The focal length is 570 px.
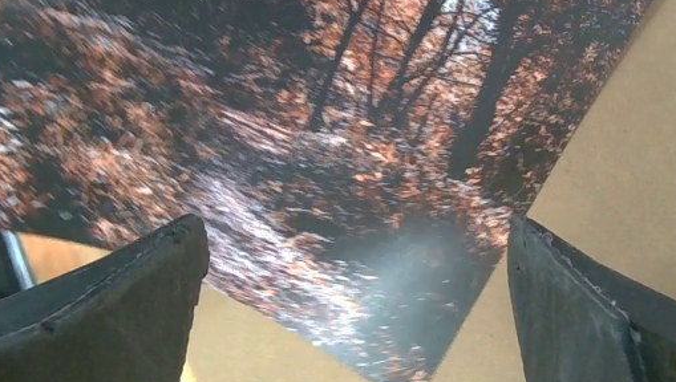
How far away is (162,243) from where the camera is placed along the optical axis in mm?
124

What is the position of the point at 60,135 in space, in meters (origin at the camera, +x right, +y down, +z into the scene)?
(-0.118, -0.024, 0.249)

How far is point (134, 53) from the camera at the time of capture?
23.6 centimetres

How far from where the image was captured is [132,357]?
10.8cm

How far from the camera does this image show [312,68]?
245 millimetres

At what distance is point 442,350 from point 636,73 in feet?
0.591

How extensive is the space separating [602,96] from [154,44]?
0.728 feet

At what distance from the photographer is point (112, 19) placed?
22.8 cm

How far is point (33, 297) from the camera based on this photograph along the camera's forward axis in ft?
0.311

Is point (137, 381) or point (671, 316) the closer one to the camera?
point (671, 316)

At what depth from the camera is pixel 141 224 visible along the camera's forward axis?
270 mm

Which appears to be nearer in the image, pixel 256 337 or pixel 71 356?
pixel 71 356

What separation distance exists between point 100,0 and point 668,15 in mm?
270

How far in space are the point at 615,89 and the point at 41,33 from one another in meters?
0.269

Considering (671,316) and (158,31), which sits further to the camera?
(158,31)

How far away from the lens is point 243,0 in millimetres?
229

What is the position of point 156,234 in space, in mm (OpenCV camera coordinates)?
(-40, 9, 129)

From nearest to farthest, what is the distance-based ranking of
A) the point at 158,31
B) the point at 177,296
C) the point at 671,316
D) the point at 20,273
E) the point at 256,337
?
the point at 671,316, the point at 177,296, the point at 158,31, the point at 256,337, the point at 20,273

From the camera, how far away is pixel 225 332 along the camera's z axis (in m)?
0.372

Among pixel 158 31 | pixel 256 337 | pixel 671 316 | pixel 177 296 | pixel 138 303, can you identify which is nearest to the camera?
pixel 671 316

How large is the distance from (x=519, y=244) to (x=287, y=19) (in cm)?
14.7

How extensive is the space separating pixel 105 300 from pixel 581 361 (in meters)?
0.078

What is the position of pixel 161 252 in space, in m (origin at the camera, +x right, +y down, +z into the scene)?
(-0.036, 0.013, 0.120)
